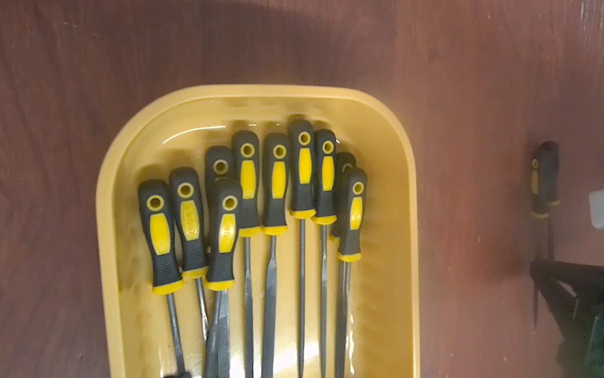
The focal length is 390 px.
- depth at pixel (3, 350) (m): 0.247
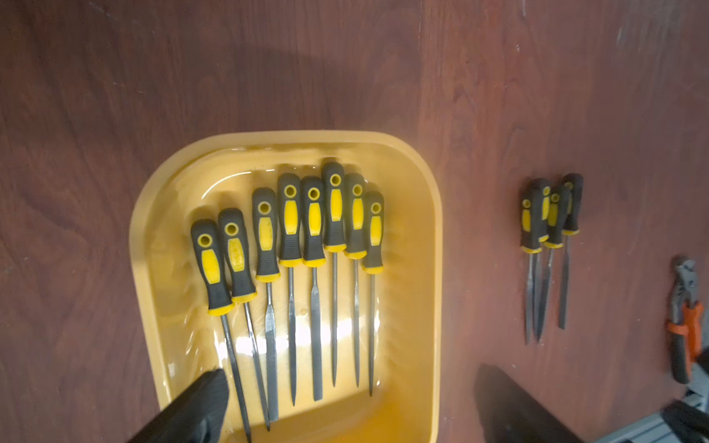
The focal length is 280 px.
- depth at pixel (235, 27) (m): 0.180
